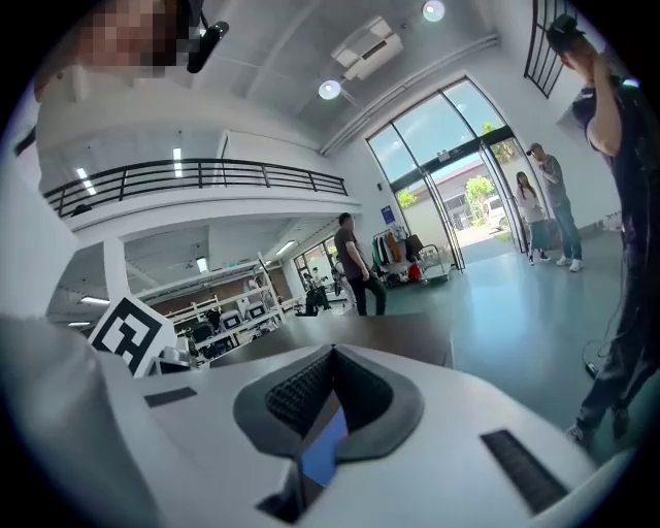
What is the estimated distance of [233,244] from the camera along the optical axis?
3.652m

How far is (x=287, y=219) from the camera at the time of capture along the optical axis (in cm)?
370.6

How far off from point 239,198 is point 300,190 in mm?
1544

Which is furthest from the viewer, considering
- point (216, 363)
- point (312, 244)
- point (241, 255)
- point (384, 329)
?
point (312, 244)

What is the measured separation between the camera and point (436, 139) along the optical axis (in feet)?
9.196

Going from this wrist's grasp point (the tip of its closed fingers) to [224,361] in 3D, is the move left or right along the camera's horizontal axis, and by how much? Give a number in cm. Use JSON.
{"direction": "left", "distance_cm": 69.5}

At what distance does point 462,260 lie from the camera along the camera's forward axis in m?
3.026

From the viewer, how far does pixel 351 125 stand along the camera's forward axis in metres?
3.455

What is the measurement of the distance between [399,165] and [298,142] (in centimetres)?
301.0

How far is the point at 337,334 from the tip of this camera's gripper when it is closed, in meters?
0.705

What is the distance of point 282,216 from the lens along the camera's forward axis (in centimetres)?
282.7

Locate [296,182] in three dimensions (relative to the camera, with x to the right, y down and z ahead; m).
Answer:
(-0.891, -2.070, 3.341)

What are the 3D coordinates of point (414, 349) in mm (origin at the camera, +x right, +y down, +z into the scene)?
(252, 252, 427)

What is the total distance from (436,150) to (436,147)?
0.060m

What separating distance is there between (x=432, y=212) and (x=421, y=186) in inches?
30.25

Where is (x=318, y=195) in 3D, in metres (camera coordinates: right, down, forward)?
(-0.369, -1.706, 3.371)

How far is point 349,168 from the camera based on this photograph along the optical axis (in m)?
4.417

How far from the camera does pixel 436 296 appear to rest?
2.527m

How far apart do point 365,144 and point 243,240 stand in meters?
4.460

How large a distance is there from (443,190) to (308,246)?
5.089m

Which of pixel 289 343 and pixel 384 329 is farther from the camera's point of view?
pixel 289 343

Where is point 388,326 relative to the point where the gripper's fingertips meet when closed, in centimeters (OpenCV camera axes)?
(24.7, 20.1, 54.1)

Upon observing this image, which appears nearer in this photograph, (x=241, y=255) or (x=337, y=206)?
(x=337, y=206)

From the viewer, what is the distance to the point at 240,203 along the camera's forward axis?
219.0 cm

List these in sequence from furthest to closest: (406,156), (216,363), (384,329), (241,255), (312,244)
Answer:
(312,244), (241,255), (406,156), (216,363), (384,329)

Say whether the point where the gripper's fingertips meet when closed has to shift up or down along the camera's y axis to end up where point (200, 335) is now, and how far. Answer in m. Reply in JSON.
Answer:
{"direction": "down", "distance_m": 0.824}
